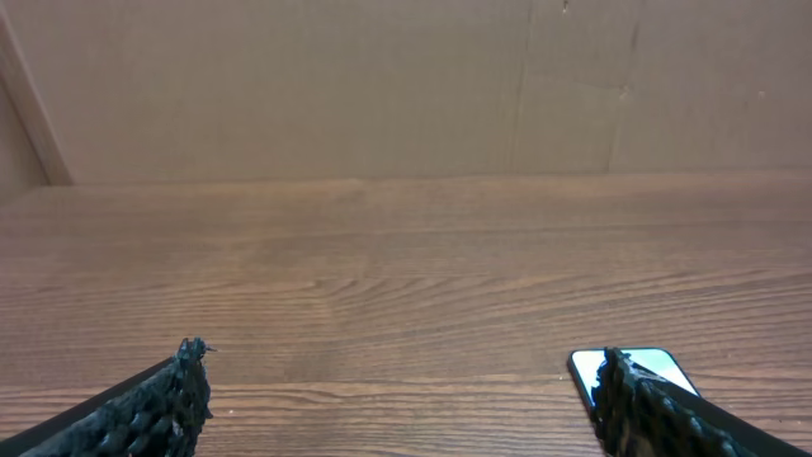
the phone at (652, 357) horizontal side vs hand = Right
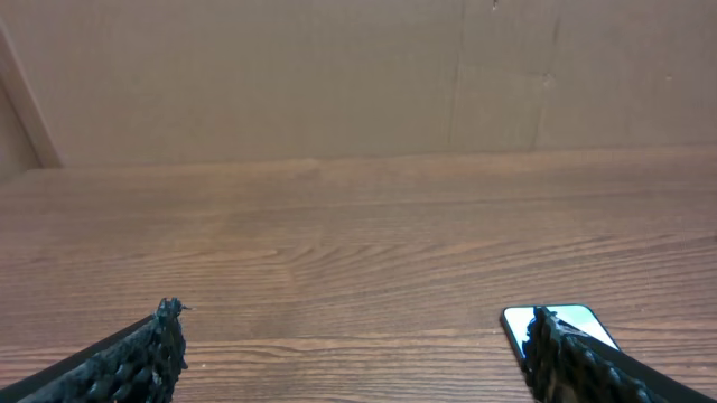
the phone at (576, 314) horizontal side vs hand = Right
